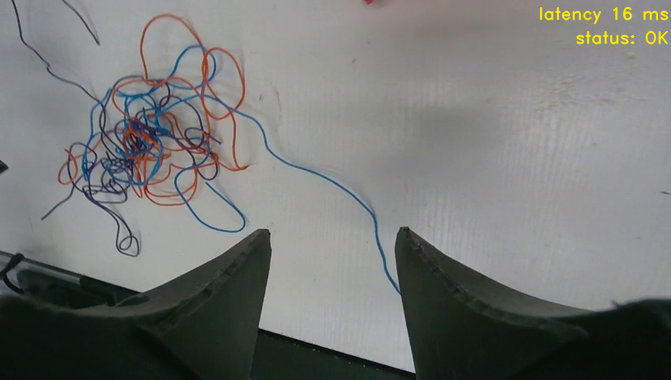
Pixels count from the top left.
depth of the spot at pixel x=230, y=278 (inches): 3.6
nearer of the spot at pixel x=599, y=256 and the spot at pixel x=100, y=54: spot at pixel x=599, y=256
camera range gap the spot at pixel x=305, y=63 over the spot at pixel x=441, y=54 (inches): 1.5
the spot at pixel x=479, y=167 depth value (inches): 9.4
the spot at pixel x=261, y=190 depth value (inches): 12.4
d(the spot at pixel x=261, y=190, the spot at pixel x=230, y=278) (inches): 8.9
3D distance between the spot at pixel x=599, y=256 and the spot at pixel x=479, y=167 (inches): 3.9
